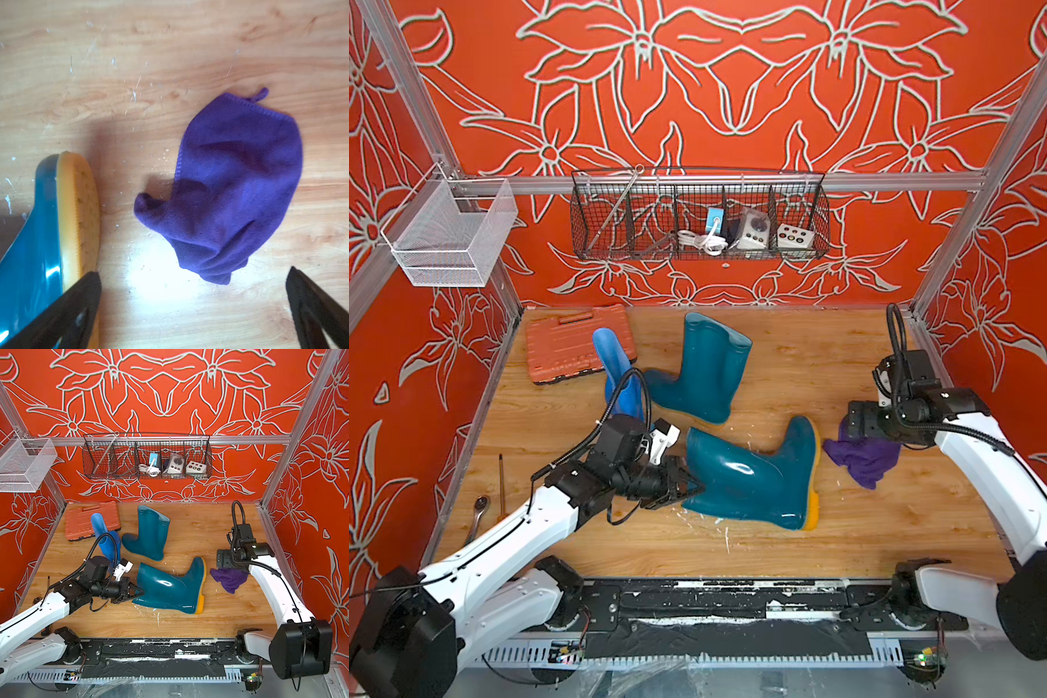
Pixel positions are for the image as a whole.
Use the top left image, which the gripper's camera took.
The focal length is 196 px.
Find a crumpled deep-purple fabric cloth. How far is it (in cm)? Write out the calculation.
Position in the image: (235, 188)
Edge pixels: (176, 255), (279, 112)
Size in the image = sqrt((279 - 176)**2 + (255 - 112)**2) = 176 px
Actual size ~ 18.0 cm
Depth = focal length * actual size / size in the image = 196 * 18.0 / 176 = 20.0 cm
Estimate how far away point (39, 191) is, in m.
0.15
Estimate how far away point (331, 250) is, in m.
0.22
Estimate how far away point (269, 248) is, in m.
0.23
